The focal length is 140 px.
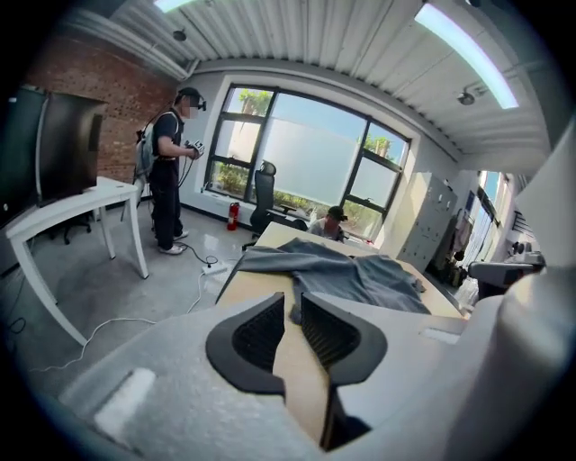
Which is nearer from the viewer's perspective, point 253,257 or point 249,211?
point 253,257

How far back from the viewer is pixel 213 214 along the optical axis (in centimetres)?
218.6

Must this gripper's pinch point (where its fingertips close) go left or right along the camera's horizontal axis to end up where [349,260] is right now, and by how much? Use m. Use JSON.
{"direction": "right", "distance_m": 0.202}

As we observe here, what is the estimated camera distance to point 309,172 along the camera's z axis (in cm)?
219.2

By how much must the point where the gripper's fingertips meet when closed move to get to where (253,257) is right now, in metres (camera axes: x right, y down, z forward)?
(-0.108, 0.029, 0.249)

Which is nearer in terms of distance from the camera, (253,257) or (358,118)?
(253,257)

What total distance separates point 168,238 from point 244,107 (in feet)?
7.864

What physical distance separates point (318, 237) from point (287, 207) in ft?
4.000

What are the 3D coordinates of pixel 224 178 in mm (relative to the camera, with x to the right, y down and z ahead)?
(-1229, -925, 2333)

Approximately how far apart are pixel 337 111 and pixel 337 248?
2.433 metres

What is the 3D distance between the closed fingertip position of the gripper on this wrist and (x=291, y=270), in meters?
0.251

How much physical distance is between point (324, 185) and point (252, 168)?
1261 millimetres

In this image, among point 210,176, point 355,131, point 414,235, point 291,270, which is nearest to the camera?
point 291,270

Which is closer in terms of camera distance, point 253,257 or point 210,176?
point 253,257

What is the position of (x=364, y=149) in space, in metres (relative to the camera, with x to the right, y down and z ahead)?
(1.253, -1.321, 1.921)

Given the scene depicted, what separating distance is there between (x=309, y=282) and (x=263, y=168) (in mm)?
1516

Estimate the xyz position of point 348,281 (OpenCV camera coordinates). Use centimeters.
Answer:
(18.2, 16.7, 38.7)

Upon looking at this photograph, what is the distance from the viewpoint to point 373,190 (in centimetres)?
216.0

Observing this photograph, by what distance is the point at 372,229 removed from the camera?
2.413 meters

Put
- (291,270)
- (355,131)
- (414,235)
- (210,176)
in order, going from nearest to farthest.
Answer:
(291,270) → (414,235) → (355,131) → (210,176)

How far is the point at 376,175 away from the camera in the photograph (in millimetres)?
2068

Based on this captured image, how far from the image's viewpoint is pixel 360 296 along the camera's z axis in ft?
1.083

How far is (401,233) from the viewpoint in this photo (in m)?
1.710

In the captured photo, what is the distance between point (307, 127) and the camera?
195.3cm

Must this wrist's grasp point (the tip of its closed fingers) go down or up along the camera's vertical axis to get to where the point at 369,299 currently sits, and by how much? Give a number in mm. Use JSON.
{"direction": "down", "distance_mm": 147}

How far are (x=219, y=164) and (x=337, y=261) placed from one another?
2.683 metres

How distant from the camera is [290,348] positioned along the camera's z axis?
0.182 meters
